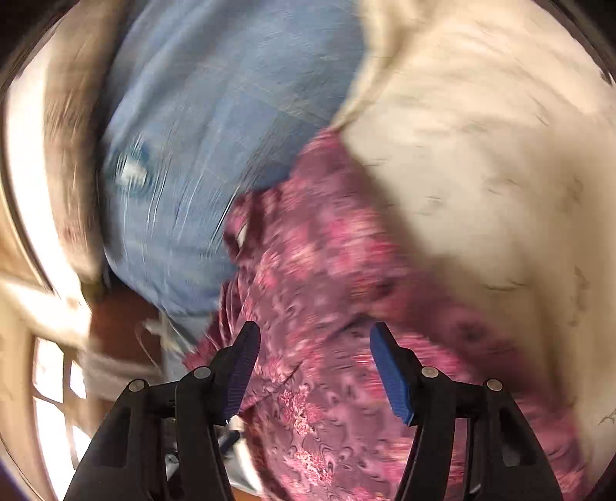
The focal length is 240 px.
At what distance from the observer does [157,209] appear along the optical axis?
0.380 m

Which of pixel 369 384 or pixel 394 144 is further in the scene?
pixel 394 144

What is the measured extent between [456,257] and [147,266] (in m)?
0.650

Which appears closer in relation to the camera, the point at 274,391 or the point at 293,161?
the point at 274,391

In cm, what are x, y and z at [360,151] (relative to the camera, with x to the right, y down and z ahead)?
(4.2, -10.0, 19.1)

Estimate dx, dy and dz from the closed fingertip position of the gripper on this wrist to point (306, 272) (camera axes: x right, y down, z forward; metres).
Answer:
(-0.007, -0.029, 0.069)

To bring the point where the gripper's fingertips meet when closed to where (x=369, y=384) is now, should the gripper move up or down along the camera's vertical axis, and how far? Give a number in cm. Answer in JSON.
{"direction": "down", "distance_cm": 3.7}

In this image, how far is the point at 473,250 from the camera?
98mm

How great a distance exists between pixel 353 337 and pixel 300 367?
0.237ft

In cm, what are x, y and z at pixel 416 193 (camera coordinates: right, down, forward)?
(6.5, -4.4, 13.4)

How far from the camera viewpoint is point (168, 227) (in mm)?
411

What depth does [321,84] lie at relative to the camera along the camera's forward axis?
212mm

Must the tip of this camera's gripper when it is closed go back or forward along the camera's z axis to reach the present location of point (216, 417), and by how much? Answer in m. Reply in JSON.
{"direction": "back", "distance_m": 0.072}

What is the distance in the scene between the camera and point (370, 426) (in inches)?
4.66

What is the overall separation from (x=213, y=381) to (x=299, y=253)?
0.495 feet

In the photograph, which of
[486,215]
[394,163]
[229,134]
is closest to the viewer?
[486,215]

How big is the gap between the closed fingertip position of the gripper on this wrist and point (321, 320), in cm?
4.7

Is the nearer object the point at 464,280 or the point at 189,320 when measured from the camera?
the point at 464,280

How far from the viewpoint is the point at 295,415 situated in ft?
0.633

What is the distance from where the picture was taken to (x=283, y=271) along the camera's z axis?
0.234 meters

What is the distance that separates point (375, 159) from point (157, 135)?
0.331 m

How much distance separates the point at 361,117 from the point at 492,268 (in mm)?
187

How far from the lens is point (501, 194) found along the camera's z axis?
8.5 cm

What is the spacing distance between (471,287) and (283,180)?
0.923ft

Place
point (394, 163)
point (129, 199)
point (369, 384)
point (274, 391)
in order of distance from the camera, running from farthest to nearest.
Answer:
point (129, 199) → point (274, 391) → point (394, 163) → point (369, 384)

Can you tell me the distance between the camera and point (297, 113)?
0.244 metres

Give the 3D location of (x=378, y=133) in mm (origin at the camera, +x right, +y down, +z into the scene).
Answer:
(55, -109, 173)
